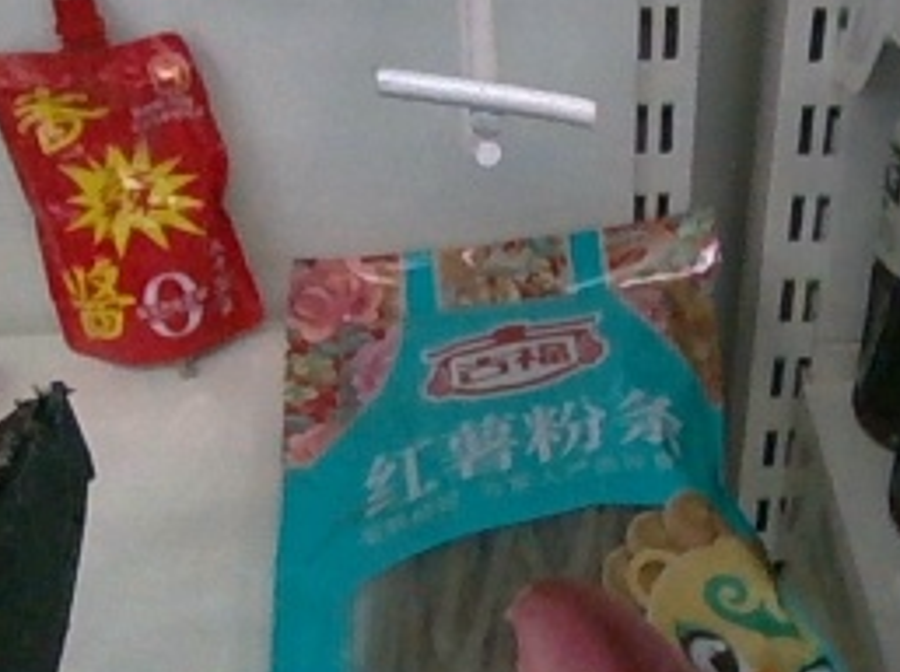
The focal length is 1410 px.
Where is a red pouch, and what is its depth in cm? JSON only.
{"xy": [120, 204], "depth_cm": 61.5}
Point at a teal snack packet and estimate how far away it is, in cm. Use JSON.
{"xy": [569, 670], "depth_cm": 43.7}
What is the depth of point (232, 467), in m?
0.589
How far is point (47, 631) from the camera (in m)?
0.091
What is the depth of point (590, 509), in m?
0.496
